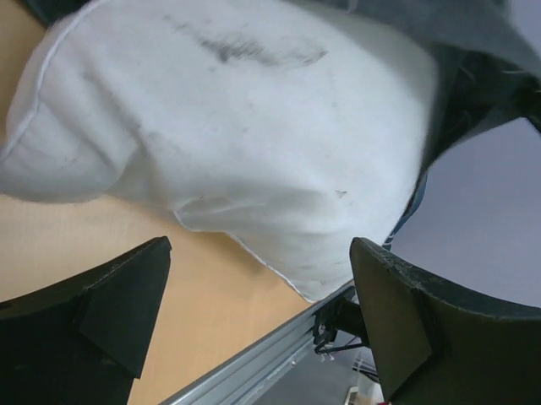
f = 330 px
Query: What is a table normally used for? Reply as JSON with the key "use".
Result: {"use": "holding things on a flat, raised surface"}
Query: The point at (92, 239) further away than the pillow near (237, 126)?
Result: Yes.
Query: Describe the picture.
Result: A soft, white, stained cushion-like object lies near the edge of a light wood-coloured surface, with dark gripper fingers on either side and dark equipment at the upper right.
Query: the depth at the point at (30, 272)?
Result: About 18.1cm.
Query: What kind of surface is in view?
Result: It is a light wood-coloured tabletop with a metal rail along its edge.
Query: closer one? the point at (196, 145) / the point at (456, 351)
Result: The point at (456, 351).
